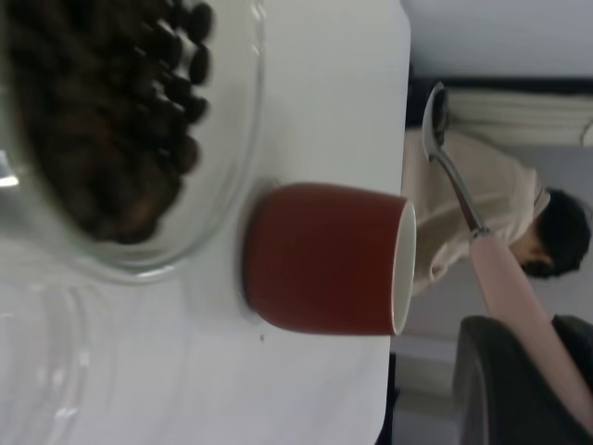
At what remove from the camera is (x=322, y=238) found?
0.303 m

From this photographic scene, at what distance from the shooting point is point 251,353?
13.91 inches

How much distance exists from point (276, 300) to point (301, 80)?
0.164 meters

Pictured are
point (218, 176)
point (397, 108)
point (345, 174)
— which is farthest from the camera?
point (397, 108)

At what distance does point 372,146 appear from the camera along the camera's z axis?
2.011ft

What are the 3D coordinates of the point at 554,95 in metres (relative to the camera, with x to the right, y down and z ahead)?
(0.471, -0.251, 1.072)

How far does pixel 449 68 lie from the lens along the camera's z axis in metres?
0.996

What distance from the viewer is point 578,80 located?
1043mm

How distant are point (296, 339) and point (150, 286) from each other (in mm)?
201

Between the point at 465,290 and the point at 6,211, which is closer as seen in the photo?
the point at 6,211

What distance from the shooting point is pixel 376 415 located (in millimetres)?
778

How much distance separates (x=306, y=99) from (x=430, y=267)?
0.808 m

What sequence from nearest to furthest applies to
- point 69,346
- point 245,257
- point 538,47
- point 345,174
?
point 69,346, point 245,257, point 345,174, point 538,47

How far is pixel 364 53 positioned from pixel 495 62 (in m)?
0.496

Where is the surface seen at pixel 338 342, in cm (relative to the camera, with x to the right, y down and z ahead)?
(3.5, 11.0, 54.9)

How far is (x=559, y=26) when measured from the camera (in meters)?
0.800

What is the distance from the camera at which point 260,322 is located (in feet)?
1.178

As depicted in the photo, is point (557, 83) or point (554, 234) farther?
point (554, 234)

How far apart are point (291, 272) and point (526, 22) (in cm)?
65.7

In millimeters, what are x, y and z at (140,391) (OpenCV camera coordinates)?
(-70, 70, 245)

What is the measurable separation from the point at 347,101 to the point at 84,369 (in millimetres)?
363

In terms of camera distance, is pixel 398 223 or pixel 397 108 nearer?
pixel 398 223

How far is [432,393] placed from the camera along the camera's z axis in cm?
455.3
